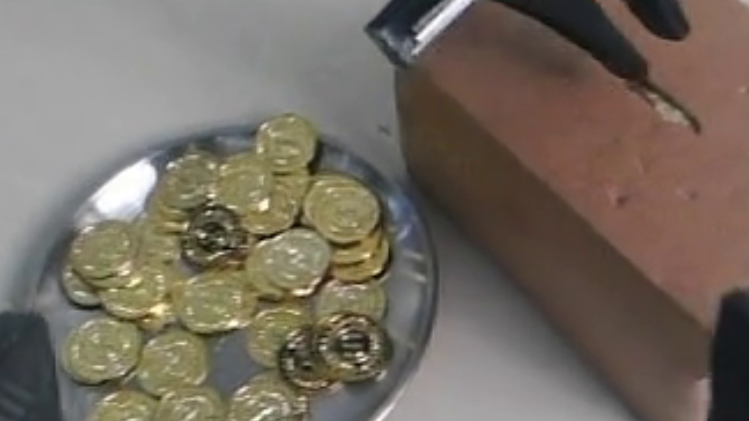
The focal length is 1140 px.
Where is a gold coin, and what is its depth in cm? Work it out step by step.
Position in the image: (100, 355)
Edge pixels: (101, 318), (101, 382)
Size in pixels = 382 - 318 = 64 px
Real size ≈ 3.1 cm
Depth = focal length * real size / size in pixels = 1140 * 3.1 / 64 = 55.2 cm
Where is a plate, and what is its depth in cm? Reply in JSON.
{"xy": [347, 415], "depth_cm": 51.6}
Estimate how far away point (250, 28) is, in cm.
68.6
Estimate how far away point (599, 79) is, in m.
0.492
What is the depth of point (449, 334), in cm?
54.0
